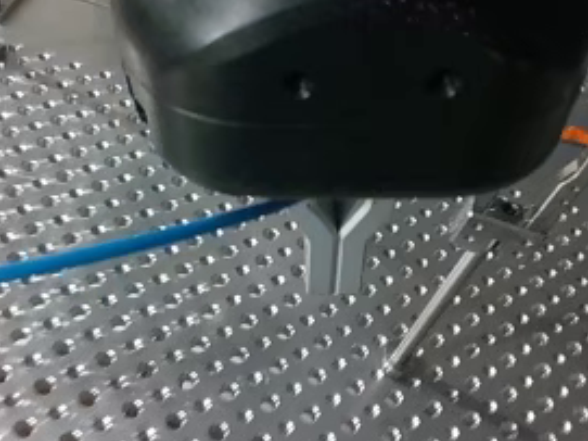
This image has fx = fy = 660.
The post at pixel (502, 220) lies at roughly 0.24 m from the camera.
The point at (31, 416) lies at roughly 0.28 m from the camera.
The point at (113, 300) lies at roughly 0.33 m from the camera.
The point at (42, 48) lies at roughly 0.43 m from the camera.
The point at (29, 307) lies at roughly 0.32 m from the camera.
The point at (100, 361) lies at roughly 0.31 m from the camera.
